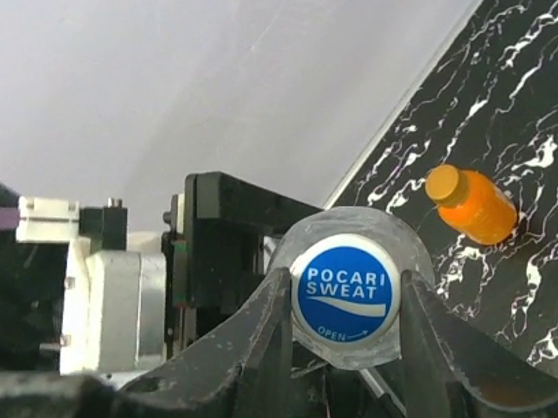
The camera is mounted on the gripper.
<question>Turning the photo upside down by flipping it top to bottom, on which side would the orange-coloured bottle at column 469, row 200 appear, left or right?</question>
<answer>right</answer>
<question>To hold on to the orange-coloured bottle at column 469, row 200 with a single half-width crop, which side should I cut away, left or right?</question>
<answer>left</answer>
